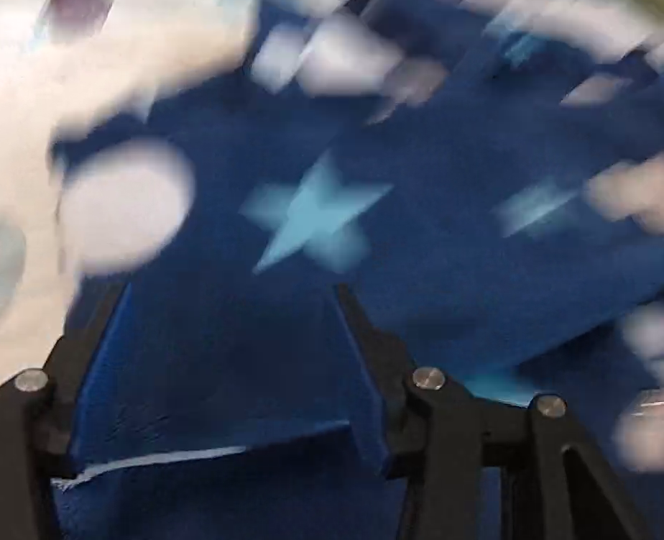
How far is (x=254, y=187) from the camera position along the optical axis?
169mm

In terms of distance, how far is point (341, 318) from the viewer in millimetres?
106

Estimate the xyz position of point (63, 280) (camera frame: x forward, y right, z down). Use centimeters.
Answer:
(17.9, -12.3, 0.9)

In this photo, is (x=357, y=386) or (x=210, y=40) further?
(x=210, y=40)

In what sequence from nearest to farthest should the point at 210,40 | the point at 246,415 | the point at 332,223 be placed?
the point at 246,415 → the point at 332,223 → the point at 210,40

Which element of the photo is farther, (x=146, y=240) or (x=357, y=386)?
(x=146, y=240)

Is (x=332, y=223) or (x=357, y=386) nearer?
(x=357, y=386)

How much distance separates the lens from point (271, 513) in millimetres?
114

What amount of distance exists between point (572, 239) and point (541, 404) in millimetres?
81

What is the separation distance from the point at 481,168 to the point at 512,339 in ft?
0.224

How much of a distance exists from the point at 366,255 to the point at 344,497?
7.7cm

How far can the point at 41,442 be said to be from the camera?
6.1 cm

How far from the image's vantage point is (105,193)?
0.167 meters

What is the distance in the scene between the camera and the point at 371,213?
0.156 metres

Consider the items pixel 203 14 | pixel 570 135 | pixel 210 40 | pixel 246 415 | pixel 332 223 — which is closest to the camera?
pixel 246 415

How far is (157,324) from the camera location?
0.430ft

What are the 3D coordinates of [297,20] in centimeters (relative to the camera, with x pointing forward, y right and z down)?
(23.2, -1.5, -14.6)

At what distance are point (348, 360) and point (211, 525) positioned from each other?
66mm

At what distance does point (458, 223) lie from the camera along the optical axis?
149 mm

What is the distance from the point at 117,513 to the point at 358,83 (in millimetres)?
213

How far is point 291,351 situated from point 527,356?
0.243 feet

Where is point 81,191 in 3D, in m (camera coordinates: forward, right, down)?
(0.168, -0.108, -0.032)

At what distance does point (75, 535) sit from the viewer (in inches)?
3.91
